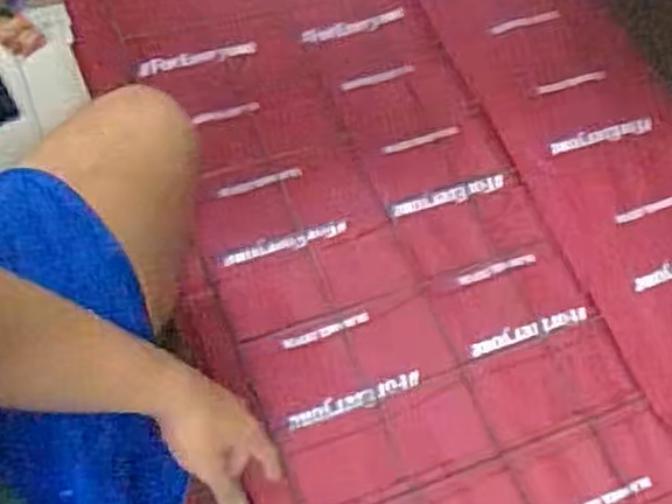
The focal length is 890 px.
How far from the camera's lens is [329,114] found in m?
1.082

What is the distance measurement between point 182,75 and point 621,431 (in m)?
0.640

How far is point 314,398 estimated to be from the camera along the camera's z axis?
36.05 inches

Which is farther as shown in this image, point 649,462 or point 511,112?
point 511,112

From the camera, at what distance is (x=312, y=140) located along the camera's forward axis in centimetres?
105.5

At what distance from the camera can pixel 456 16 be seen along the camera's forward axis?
115.3 centimetres

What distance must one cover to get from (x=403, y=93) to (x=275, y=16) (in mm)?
187

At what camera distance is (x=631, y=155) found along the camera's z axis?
3.550 feet

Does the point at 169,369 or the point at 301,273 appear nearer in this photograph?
the point at 169,369

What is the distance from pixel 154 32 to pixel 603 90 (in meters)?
0.566

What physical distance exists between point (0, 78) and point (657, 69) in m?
0.956

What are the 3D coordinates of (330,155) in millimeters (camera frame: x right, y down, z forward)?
(-6, -114, 1052)

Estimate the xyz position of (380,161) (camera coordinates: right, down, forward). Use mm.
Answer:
(54, -109, 1065)

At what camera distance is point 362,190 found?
3.401 feet

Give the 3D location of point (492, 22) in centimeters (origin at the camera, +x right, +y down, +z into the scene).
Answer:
(20.4, -29.8, 115.5)

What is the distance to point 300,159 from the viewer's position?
103.4 cm

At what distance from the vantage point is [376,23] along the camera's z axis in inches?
44.86

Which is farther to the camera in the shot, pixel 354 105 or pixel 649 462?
pixel 354 105

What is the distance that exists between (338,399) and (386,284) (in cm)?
14.3

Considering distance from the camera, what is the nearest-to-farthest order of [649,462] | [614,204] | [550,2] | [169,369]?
1. [169,369]
2. [649,462]
3. [614,204]
4. [550,2]

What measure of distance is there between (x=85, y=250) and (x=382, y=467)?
1.297ft

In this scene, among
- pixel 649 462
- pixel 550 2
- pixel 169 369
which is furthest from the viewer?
pixel 550 2

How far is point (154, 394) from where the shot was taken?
0.609 m
